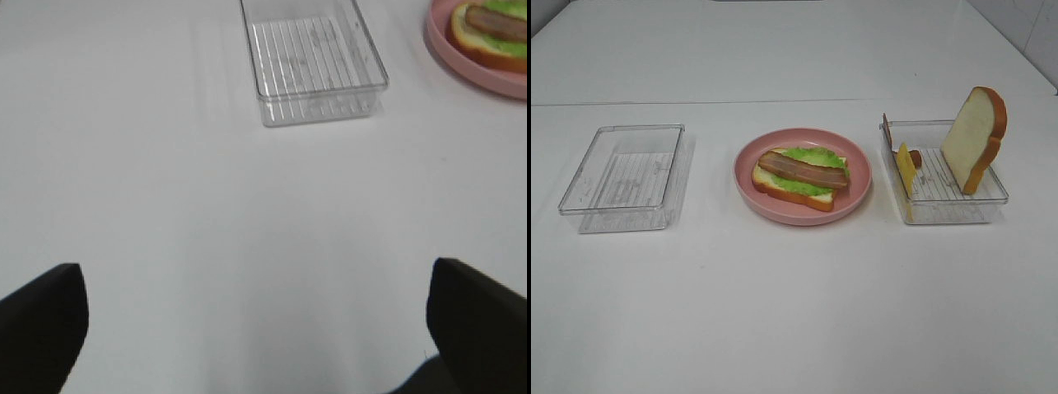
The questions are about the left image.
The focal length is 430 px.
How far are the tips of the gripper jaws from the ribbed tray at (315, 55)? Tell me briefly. The gap between the jaw tips and the ribbed tray at (315, 55) is about 0.442m.
